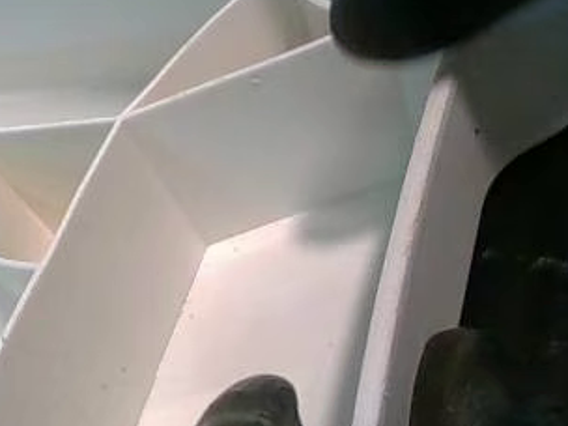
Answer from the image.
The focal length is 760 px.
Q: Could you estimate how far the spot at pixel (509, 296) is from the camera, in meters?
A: 0.11 meters.
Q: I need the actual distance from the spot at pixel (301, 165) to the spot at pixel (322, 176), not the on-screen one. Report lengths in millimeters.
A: Around 4 millimeters.
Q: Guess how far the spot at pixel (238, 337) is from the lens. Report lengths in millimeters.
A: Approximately 129 millimeters.
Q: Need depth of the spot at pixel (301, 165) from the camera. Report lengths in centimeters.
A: 14 centimeters from the camera.
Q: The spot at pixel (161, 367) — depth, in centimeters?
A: Roughly 13 centimeters.
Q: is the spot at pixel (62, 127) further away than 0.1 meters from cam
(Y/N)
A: Y
